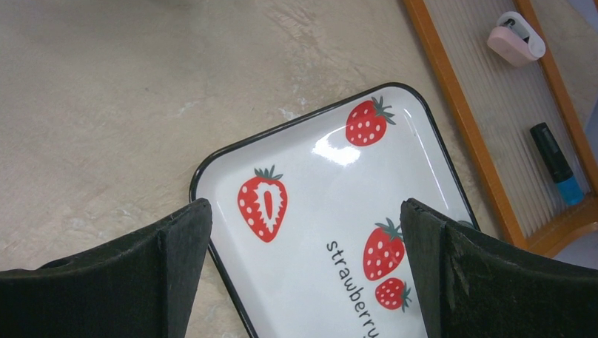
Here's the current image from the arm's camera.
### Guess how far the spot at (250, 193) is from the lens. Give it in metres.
0.295 m

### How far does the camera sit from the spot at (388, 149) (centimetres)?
34.1 cm

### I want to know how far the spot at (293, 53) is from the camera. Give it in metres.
0.326 m

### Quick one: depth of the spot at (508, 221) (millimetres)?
354 mm

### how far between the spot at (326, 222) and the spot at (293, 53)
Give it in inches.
6.8 in

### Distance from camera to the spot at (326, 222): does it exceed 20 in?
no

